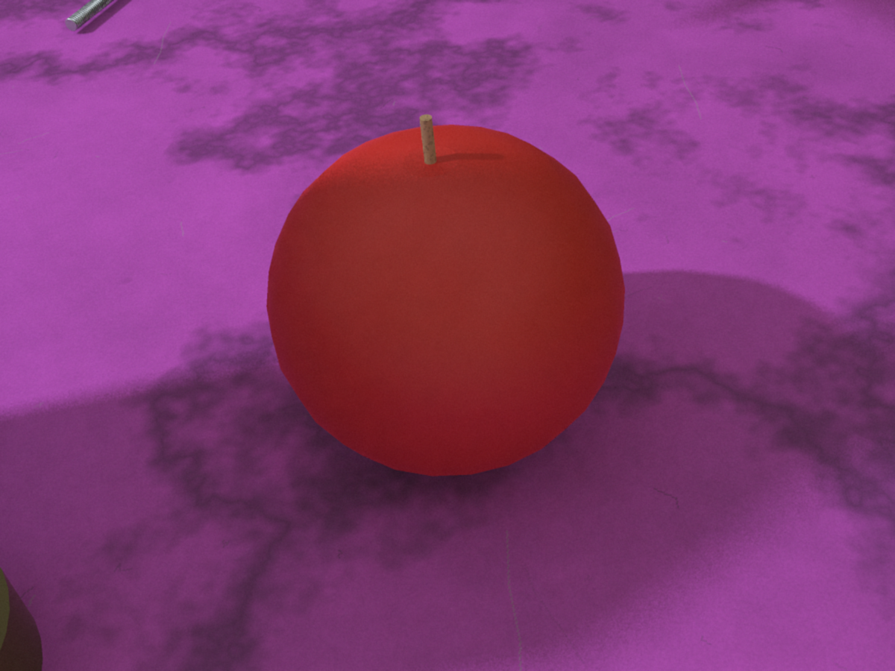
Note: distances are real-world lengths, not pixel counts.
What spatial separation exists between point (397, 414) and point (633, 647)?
68 mm

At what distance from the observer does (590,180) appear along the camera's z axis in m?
0.330

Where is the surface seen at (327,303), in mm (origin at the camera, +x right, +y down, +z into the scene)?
(-24, -6, 202)

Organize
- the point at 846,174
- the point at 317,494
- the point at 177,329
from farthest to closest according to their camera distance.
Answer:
1. the point at 846,174
2. the point at 177,329
3. the point at 317,494

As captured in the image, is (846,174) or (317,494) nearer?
(317,494)

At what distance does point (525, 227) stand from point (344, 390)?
4.9 centimetres

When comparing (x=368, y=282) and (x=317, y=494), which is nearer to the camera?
(x=368, y=282)

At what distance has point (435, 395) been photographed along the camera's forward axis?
0.655ft

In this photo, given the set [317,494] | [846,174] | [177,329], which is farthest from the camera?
[846,174]

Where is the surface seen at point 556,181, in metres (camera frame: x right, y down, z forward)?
(0.023, -0.032, 0.213)

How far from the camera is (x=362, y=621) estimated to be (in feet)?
0.711

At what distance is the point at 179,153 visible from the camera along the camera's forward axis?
36.5 cm

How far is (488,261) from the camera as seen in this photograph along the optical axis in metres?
0.196

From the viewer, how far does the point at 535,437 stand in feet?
0.708

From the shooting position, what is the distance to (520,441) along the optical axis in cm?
21.3

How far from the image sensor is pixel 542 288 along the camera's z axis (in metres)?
0.199

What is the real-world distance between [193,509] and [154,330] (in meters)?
0.070

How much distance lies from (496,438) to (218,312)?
12.0 cm

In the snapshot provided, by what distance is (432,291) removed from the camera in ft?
0.639

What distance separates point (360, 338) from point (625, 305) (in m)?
0.109

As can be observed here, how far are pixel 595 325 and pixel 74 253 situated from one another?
19.0 centimetres

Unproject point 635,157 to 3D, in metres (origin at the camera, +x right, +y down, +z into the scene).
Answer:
(0.062, -0.059, 0.338)

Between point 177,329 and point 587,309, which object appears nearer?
point 587,309
